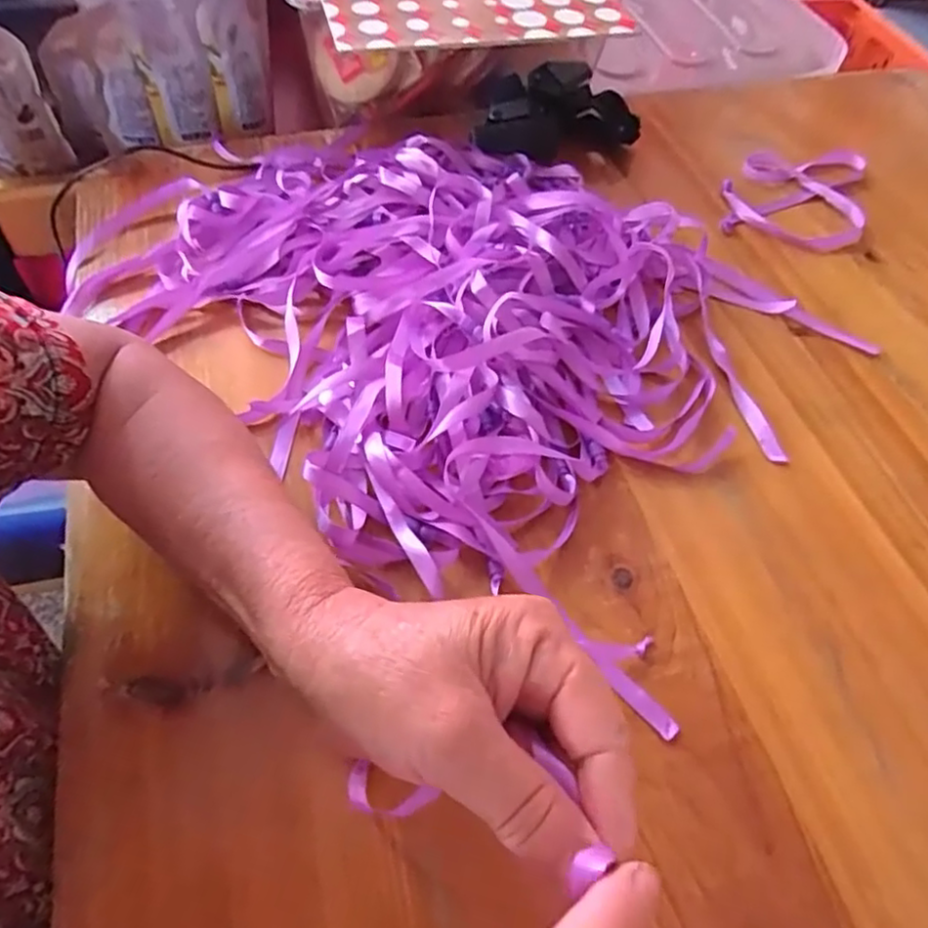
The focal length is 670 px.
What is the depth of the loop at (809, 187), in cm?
54.8
